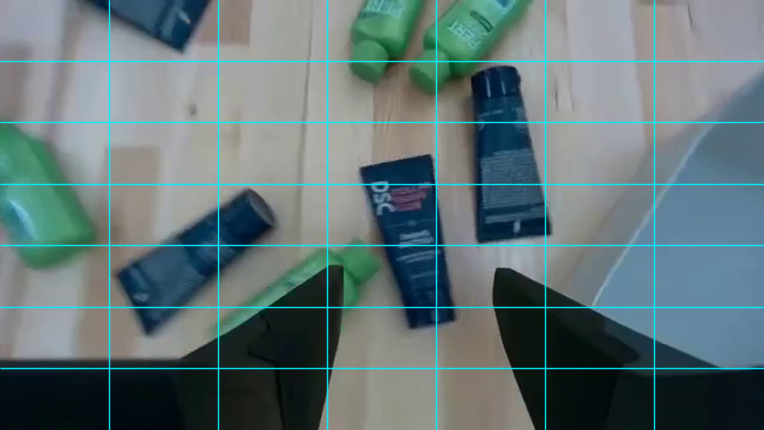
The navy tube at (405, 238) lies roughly 11.1 cm from the fingertips.
